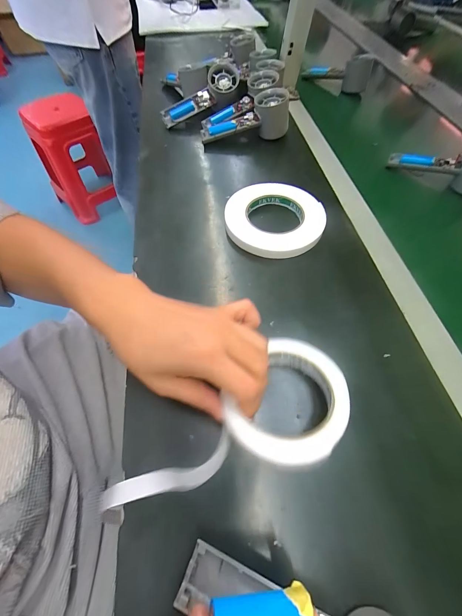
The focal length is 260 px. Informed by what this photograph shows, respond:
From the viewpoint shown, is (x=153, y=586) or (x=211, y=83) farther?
(x=211, y=83)

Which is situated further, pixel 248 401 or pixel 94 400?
pixel 94 400

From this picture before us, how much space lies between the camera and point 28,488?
243 mm

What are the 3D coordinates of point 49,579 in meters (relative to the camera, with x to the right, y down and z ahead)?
(-0.177, 0.264, 0.251)

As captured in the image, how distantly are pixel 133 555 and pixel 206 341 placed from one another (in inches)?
6.64

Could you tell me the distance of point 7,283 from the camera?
0.964ft

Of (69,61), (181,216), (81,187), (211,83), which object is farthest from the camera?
(81,187)

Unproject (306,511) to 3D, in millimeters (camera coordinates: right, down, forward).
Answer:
(61, 164, 207)

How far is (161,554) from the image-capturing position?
19.2 cm

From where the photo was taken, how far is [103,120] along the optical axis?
0.748m

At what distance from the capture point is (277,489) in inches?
8.26

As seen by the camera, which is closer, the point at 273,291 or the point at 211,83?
the point at 273,291

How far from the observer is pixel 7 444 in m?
0.254

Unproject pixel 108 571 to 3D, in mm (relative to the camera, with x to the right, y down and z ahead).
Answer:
(-141, 303, 297)

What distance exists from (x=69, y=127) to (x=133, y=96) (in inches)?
21.44

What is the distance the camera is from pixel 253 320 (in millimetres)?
236

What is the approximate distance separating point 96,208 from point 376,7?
1725 millimetres

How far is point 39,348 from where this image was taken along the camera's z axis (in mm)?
384

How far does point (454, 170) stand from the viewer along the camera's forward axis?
39.4 cm

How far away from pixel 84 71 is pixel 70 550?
889mm

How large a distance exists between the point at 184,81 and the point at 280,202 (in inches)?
14.69

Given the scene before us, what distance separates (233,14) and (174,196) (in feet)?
3.179

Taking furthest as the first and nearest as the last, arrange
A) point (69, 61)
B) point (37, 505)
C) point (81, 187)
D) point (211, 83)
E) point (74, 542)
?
point (81, 187)
point (69, 61)
point (211, 83)
point (74, 542)
point (37, 505)
